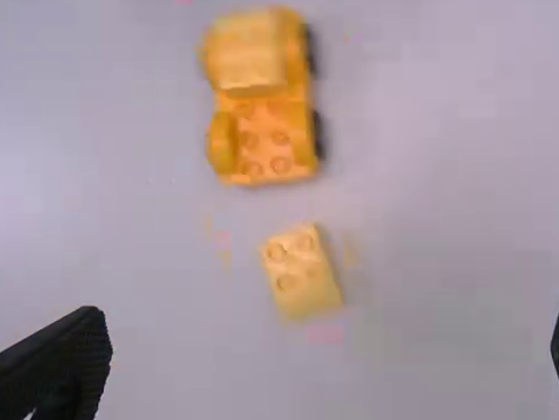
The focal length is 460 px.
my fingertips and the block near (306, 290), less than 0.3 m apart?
yes
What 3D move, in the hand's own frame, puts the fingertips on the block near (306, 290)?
left by 0.012 m / down by 0.092 m / forward by 0.116 m
